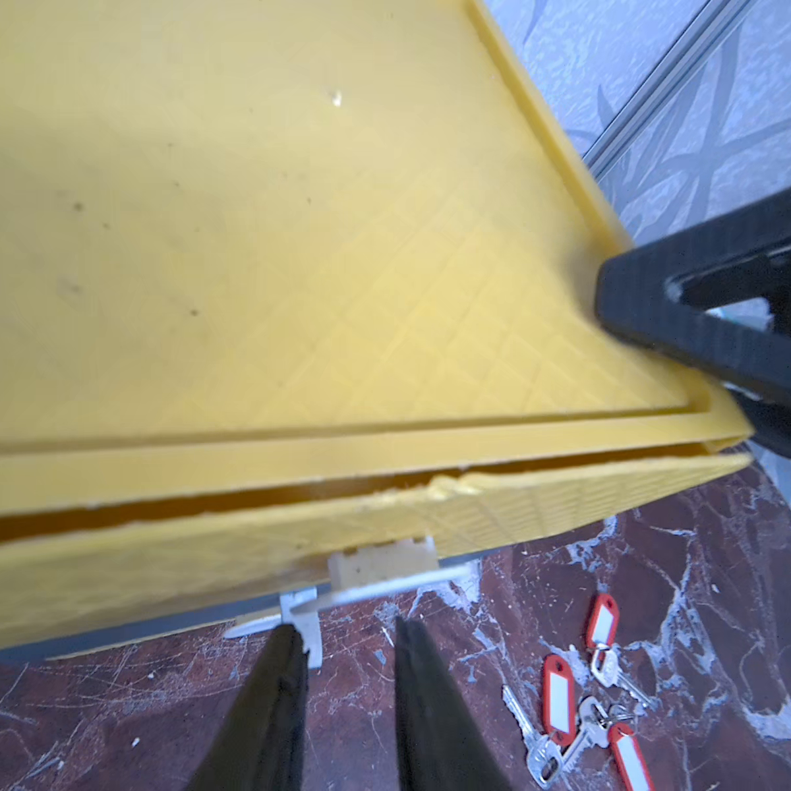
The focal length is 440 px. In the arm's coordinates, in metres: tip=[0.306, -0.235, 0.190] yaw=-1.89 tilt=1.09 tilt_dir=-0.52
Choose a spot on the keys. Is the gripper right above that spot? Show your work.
Keys: at (583, 715)
Where the gripper would land: (227, 680)
Offset right in the picture: about 0.238 m
Offset up in the picture: about -0.017 m
Picture right, in the arm's axes = (cos(yaw), sin(yaw)) = (cos(-1.89), sin(-1.89)) = (-0.314, -0.949)
Picture up, in the arm's axes = (-sin(yaw), cos(yaw)) = (0.949, -0.314)
Move = offset right * picture right + offset up * picture up = 0.238 * (-0.314, -0.949) + (-0.017) * (0.949, -0.314) = (-0.091, -0.221) m
Target = tip + move = (0.306, -0.235) + (-0.091, -0.221) = (0.215, -0.456) m
Length of the move = sqrt((-0.091)^2 + (-0.221)^2) = 0.239 m
Lined up (within 0.02 m)? 0.239 >= 0.02, so no
